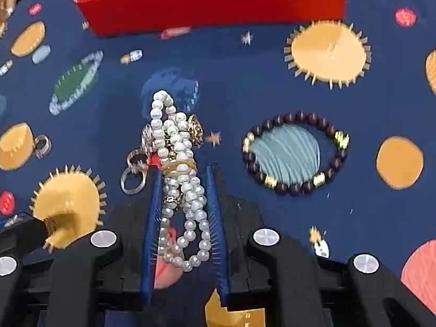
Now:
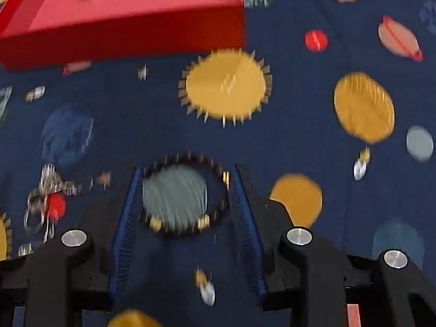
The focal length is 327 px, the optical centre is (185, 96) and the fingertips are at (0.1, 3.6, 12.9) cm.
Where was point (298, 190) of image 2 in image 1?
[402, 151]
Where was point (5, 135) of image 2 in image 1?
[95, 98]
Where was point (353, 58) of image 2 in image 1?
out of view
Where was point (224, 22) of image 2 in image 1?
out of view
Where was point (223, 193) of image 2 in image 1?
[335, 151]
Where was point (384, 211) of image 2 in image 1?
out of view
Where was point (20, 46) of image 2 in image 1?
[113, 9]
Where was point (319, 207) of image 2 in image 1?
[420, 168]
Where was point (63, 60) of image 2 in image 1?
[159, 25]
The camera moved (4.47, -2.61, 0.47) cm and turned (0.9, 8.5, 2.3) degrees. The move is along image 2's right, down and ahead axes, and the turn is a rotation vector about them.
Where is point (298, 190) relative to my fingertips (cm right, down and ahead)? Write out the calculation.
Same point in image 1: (402, 151)
Lens distortion: significant, but it mostly cancels in the depth
Without the rotation = (402, 151) rotated by (-0.9, -8.5, -2.3) degrees = (340, 144)
Shift in y = 144 - 190 = -46 px
Pixels from centre = 144 - 96 = 48 px
Depth = (focal length * move down - pixels from centre * move ahead) / shift = (327 * (-2.61) - 48 * 0.47) / (-46) = (-853.47 - 22.56) / (-46) = -876.03 / (-46) = 19.0 cm
Right of the camera ≈ 7.1 cm
Down from the camera ≈ 5.9 cm
Offset = (right, down, depth) - fingertips = (7.1, 5.9, 19.0) - (0.1, 3.6, 12.9) = (7.0, 2.3, 6.1) cm
Between the fingers? no
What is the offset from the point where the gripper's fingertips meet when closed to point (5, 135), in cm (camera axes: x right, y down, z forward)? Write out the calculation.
Same point in image 1: (95, 98)
Lens distortion: too large to triangulate
Estimated depth ≈ 26.2 cm
Right of the camera ≈ -16.3 cm
Down from the camera ≈ 3.5 cm
Offset = (right, down, depth) - fingertips = (-16.3, 3.5, 26.2) - (0.1, 3.6, 12.9) = (-16.4, -0.1, 13.3) cm
Between the fingers? no
